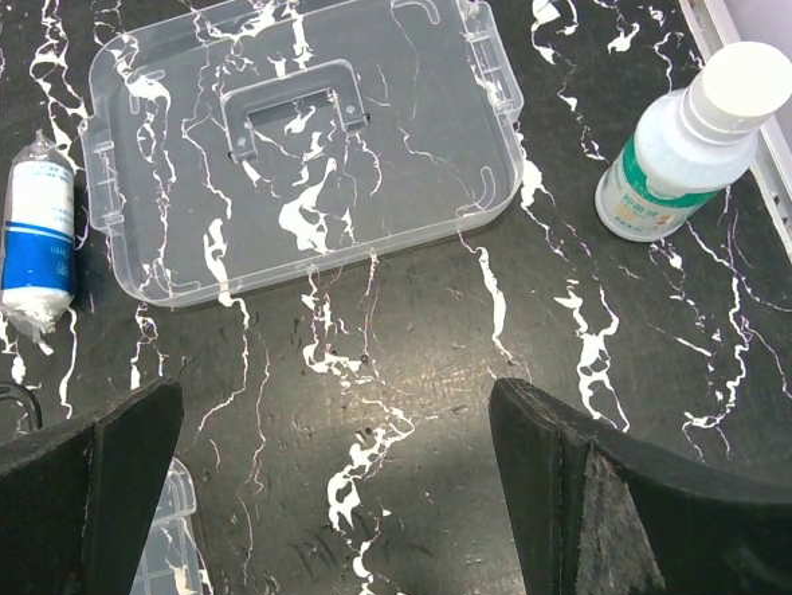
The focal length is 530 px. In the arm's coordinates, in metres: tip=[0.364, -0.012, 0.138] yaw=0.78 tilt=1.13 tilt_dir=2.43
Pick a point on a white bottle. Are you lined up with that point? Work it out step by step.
White bottle: pixel (691, 144)
Going straight down, the gripper lands at: (380, 419)
Offset right in the picture ≈ 0.129 m
Offset up in the picture ≈ 0.096 m
Picture right, in the arm's axes = (cos(yaw), sin(yaw)) = (cos(0.78), sin(0.78)) = (0.711, 0.703)
Picture up, in the arm's axes = (-sin(yaw), cos(yaw)) = (-0.703, 0.711)
Move = offset right · picture right + offset up · picture up = 0.129 · (0.711, 0.703) + 0.096 · (-0.703, 0.711) = (0.024, 0.159) m
Target = tip + move = (0.364, -0.012) + (0.024, 0.159) = (0.388, 0.147) m
Distance to move = √(0.024² + 0.159²) = 0.161 m
Lined up (within 0.02 m)? 0.161 ≥ 0.02, so no
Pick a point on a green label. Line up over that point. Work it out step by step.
Green label: pixel (635, 175)
Going straight down, the gripper lands at: (380, 419)
Offset right in the picture ≈ 0.118 m
Offset up in the picture ≈ 0.100 m
Picture right, in the arm's axes = (cos(yaw), sin(yaw)) = (cos(0.78), sin(0.78)) = (0.711, 0.703)
Picture up, in the arm's axes = (-sin(yaw), cos(yaw)) = (-0.703, 0.711)
Move = offset right · picture right + offset up · picture up = 0.118 · (0.711, 0.703) + 0.100 · (-0.703, 0.711) = (0.014, 0.154) m
Target = tip + move = (0.364, -0.012) + (0.014, 0.154) = (0.378, 0.142) m
Distance to move = √(0.014² + 0.154²) = 0.155 m
Already lined up (within 0.02 m)? 0.155 ≥ 0.02, so no
